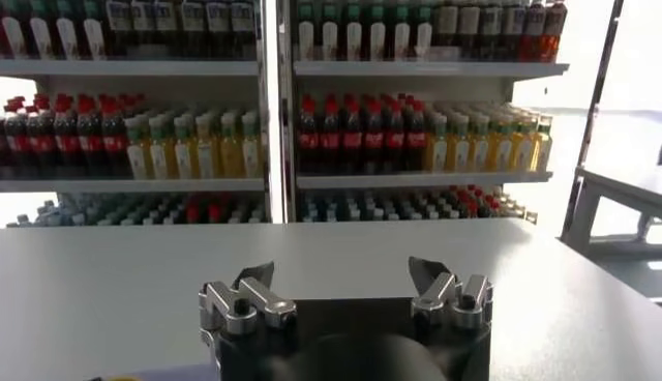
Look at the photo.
sensor-to-spot at pixel (x=636, y=30) distance (mm): 1637
the spot at pixel (x=623, y=262) ↔ the spot at pixel (x=527, y=311) distance (mm): 2179
the spot at pixel (x=89, y=145) depth estimate (mm): 1061
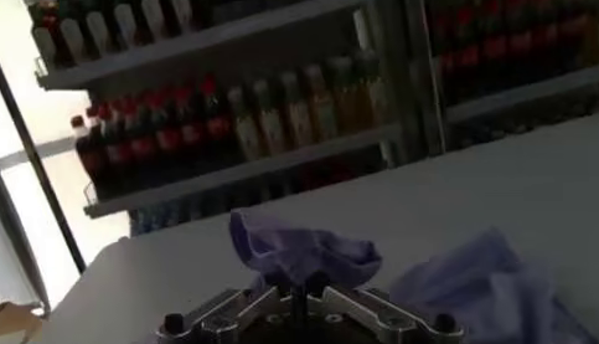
sensor-to-spot at pixel (x=168, y=63) distance (mm): 1347
the spot at pixel (x=0, y=147) ↔ the spot at pixel (x=168, y=63) distance (mm): 946
the spot at pixel (x=510, y=175) depth estimate (mm): 486
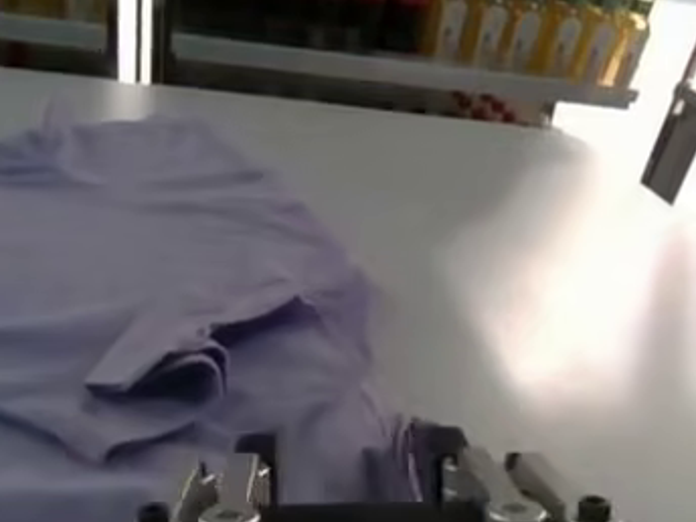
sensor-to-spot at pixel (x=349, y=381) distance (mm): 288
the spot at pixel (x=500, y=274) ↔ the spot at pixel (x=349, y=381) distance (mm): 185
the spot at pixel (x=690, y=518) depth estimate (mm): 279
